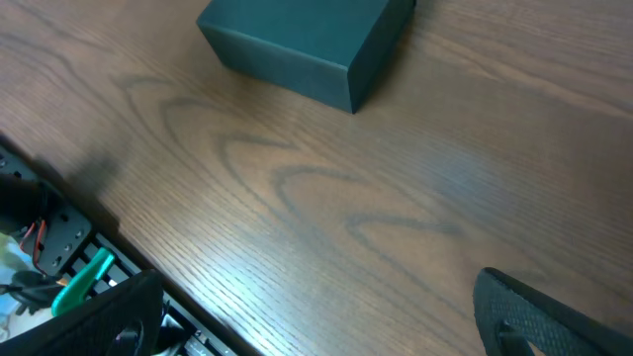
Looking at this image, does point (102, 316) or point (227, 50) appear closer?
point (102, 316)

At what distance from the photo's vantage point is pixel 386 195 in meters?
0.34

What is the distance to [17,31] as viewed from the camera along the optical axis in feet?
1.90

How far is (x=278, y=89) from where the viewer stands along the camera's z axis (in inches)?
16.31

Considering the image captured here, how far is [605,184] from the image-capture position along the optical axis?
11.81 inches

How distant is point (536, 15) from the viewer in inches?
14.89

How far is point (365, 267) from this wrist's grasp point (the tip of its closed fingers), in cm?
23.4

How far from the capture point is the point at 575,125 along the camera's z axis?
32.5cm

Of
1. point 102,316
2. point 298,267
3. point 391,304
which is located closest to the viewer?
point 102,316

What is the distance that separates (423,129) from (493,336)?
0.30m

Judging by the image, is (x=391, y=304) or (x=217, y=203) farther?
(x=217, y=203)

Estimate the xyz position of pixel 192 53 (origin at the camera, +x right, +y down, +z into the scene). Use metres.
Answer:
(-0.178, -0.180, 0.469)

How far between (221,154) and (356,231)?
0.19 meters

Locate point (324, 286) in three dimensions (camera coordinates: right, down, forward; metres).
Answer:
(0.011, 0.109, 0.319)

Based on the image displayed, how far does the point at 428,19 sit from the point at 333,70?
0.601 ft

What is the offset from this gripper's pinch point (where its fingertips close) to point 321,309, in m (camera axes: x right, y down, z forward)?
(0.008, 0.094, 0.217)

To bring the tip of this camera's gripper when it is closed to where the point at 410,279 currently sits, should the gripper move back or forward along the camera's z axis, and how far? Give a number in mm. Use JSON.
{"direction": "forward", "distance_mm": 210}

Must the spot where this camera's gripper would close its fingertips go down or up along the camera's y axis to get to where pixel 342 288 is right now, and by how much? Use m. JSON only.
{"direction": "down", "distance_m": 0.075}

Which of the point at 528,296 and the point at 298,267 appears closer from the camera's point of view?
the point at 528,296

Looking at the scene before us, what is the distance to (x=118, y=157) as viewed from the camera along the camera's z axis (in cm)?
42.9

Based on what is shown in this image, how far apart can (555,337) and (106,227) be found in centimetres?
45.0

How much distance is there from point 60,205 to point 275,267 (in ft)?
0.91

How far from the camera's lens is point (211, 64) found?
17.86 inches

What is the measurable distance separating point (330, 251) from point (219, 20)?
287 mm

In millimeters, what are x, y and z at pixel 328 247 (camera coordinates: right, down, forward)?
(16, 73, 331)

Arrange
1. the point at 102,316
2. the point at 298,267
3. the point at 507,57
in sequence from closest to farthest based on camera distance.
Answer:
the point at 102,316, the point at 298,267, the point at 507,57

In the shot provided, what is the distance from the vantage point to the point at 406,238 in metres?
0.32
